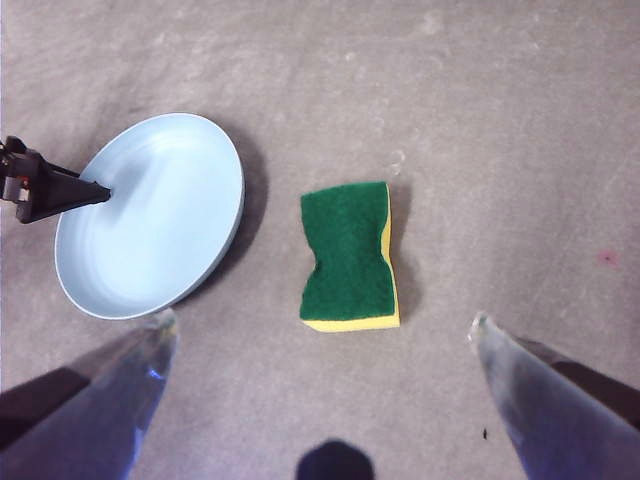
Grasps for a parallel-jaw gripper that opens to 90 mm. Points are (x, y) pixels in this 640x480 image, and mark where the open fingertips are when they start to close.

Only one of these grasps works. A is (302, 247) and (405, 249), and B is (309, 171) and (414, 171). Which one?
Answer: A

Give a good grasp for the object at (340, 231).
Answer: [[304, 267], [409, 254]]

